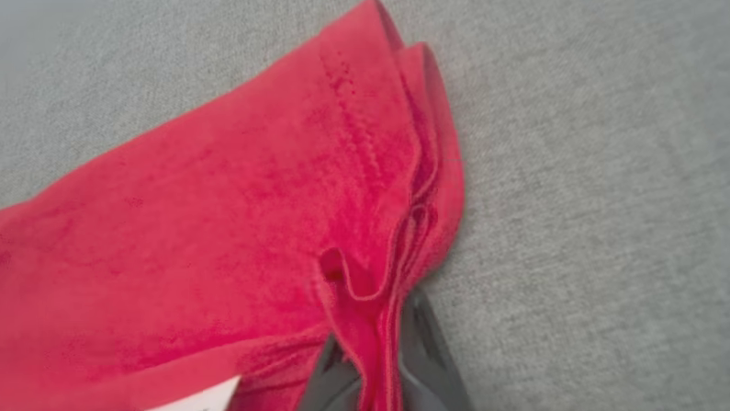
**Question:** So how far away from us is the spot at 371,134 in this picture?
A. 4.4 in
B. 0.7 in
C. 2.4 in
D. 1.3 in
**Answer:** A. 4.4 in

**Question:** Distance from camera to the spot at 425,104 minus distance to the spot at 516,381: what is it?
A. 1.2 in
B. 2.1 in
C. 3.7 in
**Answer:** A. 1.2 in

**Question:** Please identify which of the spot at 689,97 and the spot at 443,376 is nearest the camera.
A. the spot at 689,97
B. the spot at 443,376
**Answer:** B. the spot at 443,376

**Question:** So how far away from us is the spot at 151,16 in this picture?
A. 8.6 in
B. 14.3 in
**Answer:** A. 8.6 in

**Question:** Give me the depth of the spot at 193,400.
A. 1.5 in
B. 2.4 in
C. 3.9 in
**Answer:** C. 3.9 in

**Question:** In the actual world, the spot at 516,381 is how far from the spot at 425,104?
A. 2.6 in
B. 1.3 in
C. 5.2 in
D. 10.6 in
**Answer:** A. 2.6 in

**Question:** Q: distance between the spot at 443,376 and the spot at 371,134?
A. 1.5 in
B. 2.4 in
C. 3.8 in
**Answer:** B. 2.4 in

